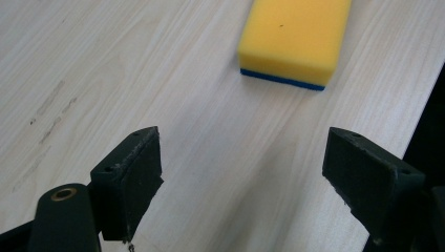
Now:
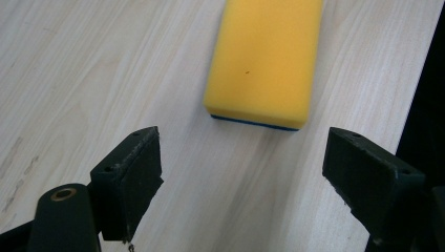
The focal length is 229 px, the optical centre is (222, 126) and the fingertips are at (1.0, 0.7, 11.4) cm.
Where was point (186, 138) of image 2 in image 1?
[215, 90]
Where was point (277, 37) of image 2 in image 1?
out of view
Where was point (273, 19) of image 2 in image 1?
out of view
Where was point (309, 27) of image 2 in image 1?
out of view
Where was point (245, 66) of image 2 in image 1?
[279, 20]
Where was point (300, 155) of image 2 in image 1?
[323, 113]
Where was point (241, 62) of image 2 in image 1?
[276, 16]
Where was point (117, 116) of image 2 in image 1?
[152, 67]
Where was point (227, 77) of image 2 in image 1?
[261, 28]
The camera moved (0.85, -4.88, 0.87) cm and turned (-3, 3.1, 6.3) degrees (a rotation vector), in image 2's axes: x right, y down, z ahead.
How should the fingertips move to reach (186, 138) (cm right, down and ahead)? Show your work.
Same point in image 1: (215, 90)
Lens distortion: small
Without the rotation = (215, 90) rotated by (3, -3.1, -6.3) degrees = (198, 79)
Disparity in y = 79 - 138 = -59 px
Pixels from centre = 79 - 126 = -47 px
Depth = (focal length * move down - pixels from centre * move ahead) / disparity = (229 * (-4.88) - (-47) * 0.87) / (-59) = (-1117.52 - (-40.89)) / (-59) = -1076.63 / (-59) = 18.2 cm
Right of the camera = (x - centre x) * depth / focal length = (186 - 222) * 18.2 / 229 = -2.9 cm
Down from the camera = (y - centre y) * depth / focal length = (138 - 126) * 18.2 / 229 = 1.0 cm
Offset = (right, down, depth) - fingertips = (-2.9, 1.0, 18.2) - (1.0, 0.7, 11.4) = (-3.9, 0.3, 6.8) cm
Between the fingers? no
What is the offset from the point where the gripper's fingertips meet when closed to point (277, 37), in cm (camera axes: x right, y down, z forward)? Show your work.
Same point in image 1: out of view, so can't triangulate
Estimated depth ≈ 15.5 cm
Right of the camera = (x - centre x) * depth / focal length = (277 - 222) * 15.5 / 229 = 3.7 cm
Down from the camera = (y - centre y) * depth / focal length = (37 - 126) * 15.5 / 229 = -6.0 cm
Offset = (right, down, depth) - fingertips = (3.7, -6.0, 15.5) - (1.0, 0.7, 11.4) = (2.7, -6.7, 4.1) cm
Between the fingers? no
